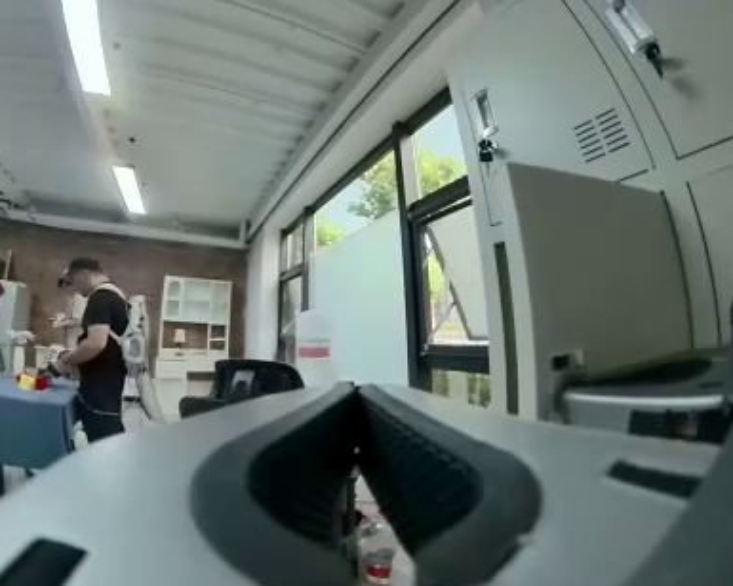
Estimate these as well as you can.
Depth to the surface at (282, 202), please. Reply in plain English.
Approximately 10.3 feet.
how far away is the door near (591, 290) from the camera in this shot
Reply in plain English.
The depth is 0.6 feet.
Would you say the surface at (174, 21) is behind the surface at (172, 252), depth-wise, from the camera's view? Reply YES or NO.
NO
between the surface at (463, 324) and the surface at (330, 234) which is further from camera
Reply in plain English.
The surface at (330, 234) is farther.
How far away does the surface at (223, 88) sit from the point where this was shot? Reply in plain English.
5.3 feet from the camera.
What depth would a depth sensor at the camera report for the surface at (282, 137)? Reply in plain English.
I'd say 7.6 feet.
distance the door near (591, 290) and the surface at (172, 252)
Reply in plain English.
Approximately 15.5 feet.
Give the 3D distance separating the surface at (330, 234) and the surface at (282, 137). Reply in plain English.
Best guess: 3.4 feet.
